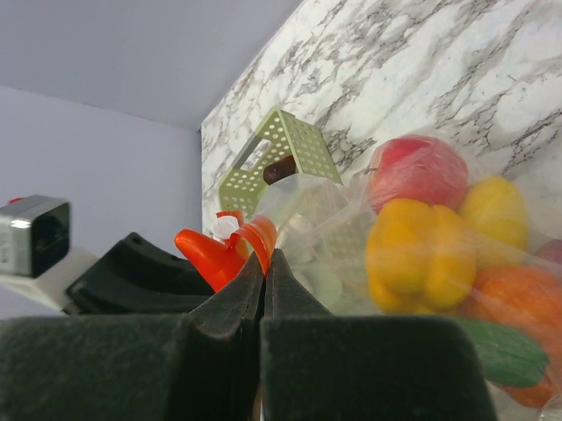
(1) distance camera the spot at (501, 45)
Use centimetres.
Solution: 33.2 cm
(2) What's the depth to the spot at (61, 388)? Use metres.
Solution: 0.030 m
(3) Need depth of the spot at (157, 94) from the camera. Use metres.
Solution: 0.836 m
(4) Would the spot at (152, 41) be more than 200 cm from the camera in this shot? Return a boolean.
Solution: false
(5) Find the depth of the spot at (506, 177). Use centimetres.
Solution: 31.5 cm
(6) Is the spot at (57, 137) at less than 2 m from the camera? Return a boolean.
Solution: true
